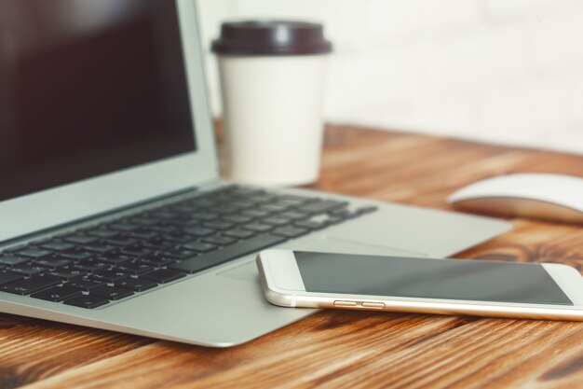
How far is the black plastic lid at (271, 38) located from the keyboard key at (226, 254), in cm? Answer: 20.3 cm
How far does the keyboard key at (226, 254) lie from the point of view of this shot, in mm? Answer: 614 mm
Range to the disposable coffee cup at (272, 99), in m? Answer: 0.788 m
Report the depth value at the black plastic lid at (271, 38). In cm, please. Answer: 77.4 cm
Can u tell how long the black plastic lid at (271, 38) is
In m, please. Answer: 0.070 m
